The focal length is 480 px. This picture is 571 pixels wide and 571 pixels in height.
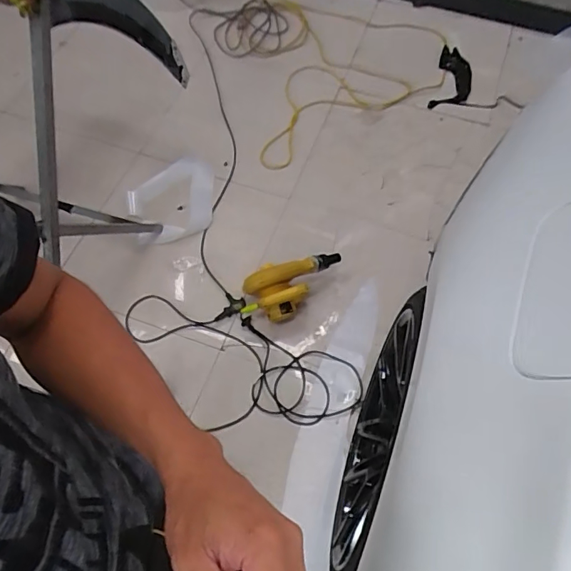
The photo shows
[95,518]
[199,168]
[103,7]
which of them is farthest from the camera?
[199,168]

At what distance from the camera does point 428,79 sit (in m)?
2.303

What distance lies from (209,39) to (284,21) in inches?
13.91

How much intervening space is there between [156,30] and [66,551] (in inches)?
56.19

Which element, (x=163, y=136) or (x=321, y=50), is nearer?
(x=163, y=136)

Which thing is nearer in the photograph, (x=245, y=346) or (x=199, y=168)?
(x=245, y=346)

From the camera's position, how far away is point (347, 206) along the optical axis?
6.188ft

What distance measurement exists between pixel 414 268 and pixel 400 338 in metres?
0.572

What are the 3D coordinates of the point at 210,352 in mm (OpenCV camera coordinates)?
(-232, 207, 1490)

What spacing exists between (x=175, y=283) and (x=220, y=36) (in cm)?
126.2

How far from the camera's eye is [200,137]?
1816mm

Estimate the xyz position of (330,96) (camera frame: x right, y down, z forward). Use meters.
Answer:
(0.192, -0.799, 2.043)

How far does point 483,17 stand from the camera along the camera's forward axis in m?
2.450

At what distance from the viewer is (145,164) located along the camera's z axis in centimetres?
188.8

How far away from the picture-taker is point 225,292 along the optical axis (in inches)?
61.63

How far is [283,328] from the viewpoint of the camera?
1.544 meters

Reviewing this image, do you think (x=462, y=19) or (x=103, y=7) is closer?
(x=103, y=7)

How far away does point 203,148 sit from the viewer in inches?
71.62

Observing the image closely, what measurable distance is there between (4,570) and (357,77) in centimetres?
213.5

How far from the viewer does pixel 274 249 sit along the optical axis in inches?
79.67

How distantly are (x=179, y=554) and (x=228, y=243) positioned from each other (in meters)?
1.457

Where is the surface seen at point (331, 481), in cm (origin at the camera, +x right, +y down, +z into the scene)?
(12.8, 54.6, 134.7)

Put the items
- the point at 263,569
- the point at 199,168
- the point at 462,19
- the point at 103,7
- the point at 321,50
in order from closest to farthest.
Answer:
1. the point at 263,569
2. the point at 103,7
3. the point at 199,168
4. the point at 321,50
5. the point at 462,19
